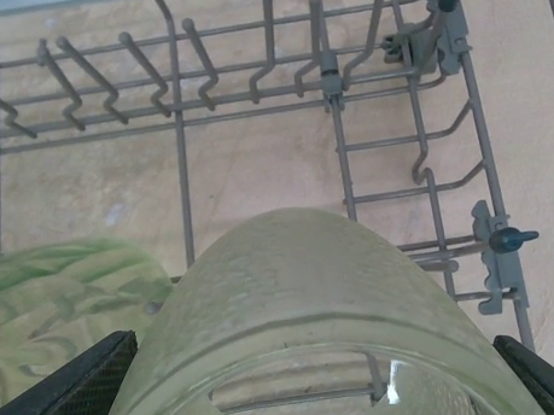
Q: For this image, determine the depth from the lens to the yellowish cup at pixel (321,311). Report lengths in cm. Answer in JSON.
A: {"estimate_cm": 7}
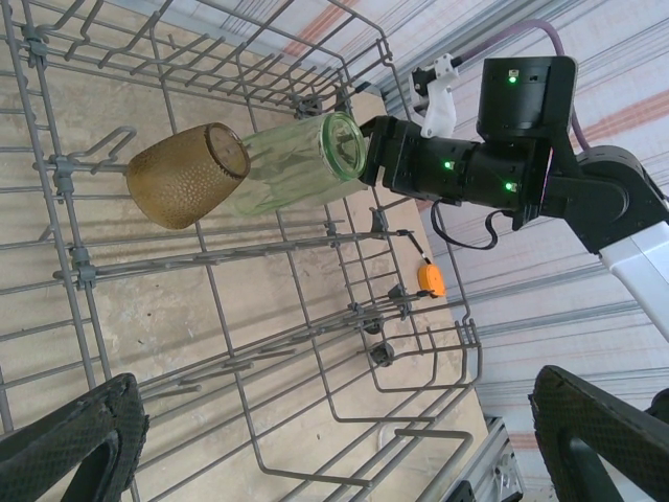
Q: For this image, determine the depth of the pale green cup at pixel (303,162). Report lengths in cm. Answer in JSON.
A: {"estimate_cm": 35}
